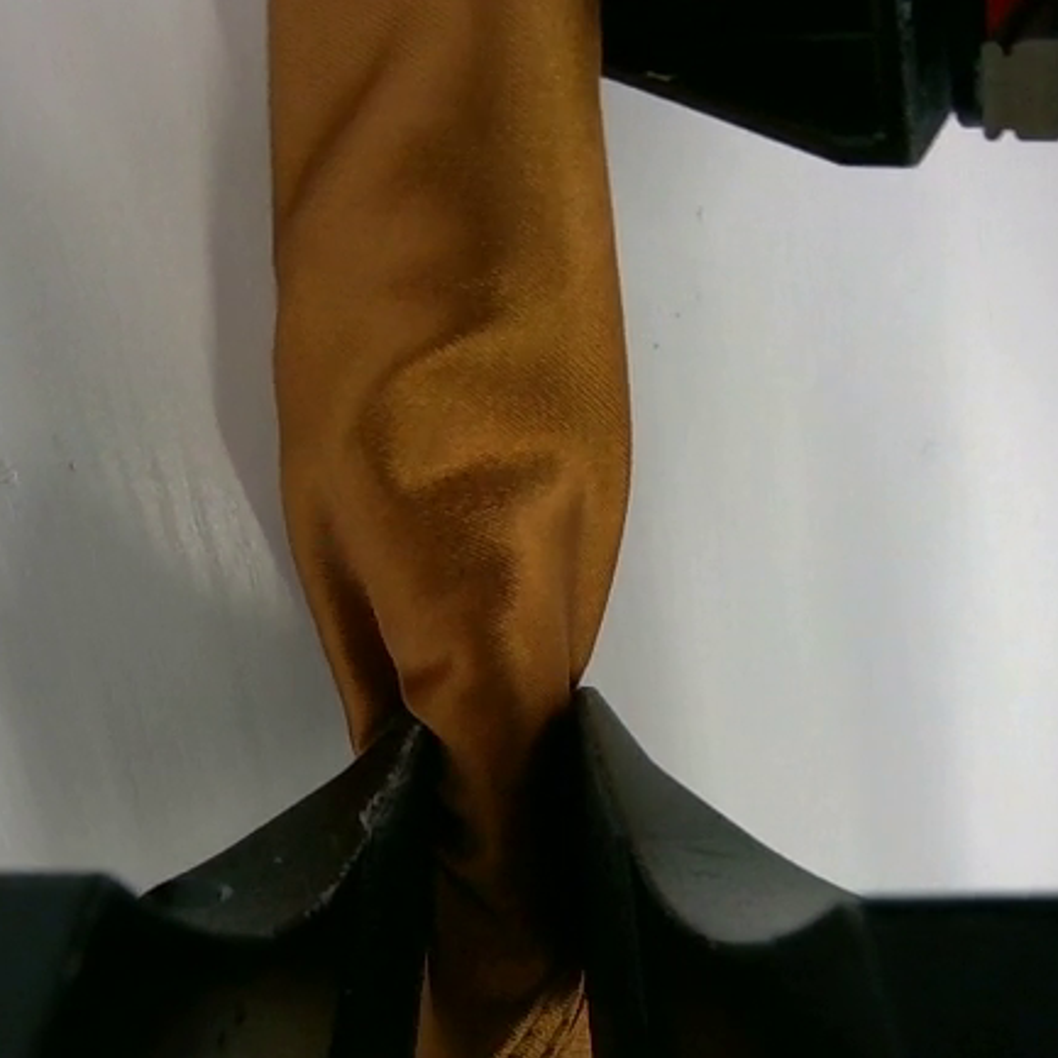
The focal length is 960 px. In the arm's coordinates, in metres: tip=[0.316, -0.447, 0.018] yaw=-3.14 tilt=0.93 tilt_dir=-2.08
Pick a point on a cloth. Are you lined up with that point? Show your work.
Cloth: at (450, 357)
Where the gripper would land, going straight down: (462, 691)
Offset right in the picture ≈ -0.014 m
Offset up in the picture ≈ 0.050 m
Picture right, in the arm's axes = (cos(yaw), sin(yaw)) = (cos(-3.14), sin(-3.14)) = (-1.000, -0.002)
Picture up, in the arm's axes = (-sin(yaw), cos(yaw)) = (0.002, -1.000)
Move = offset right × picture right + offset up × picture up = -0.014 × (-1.000, -0.002) + 0.050 × (0.002, -1.000) = (0.014, -0.050) m
Goal = tip + move = (0.316, -0.447) + (0.014, -0.050) = (0.330, -0.497) m
Length of the move = √(0.014² + (-0.050)²) = 0.052 m
Lined up (within 0.02 m)? 0.052 ≥ 0.02, so no
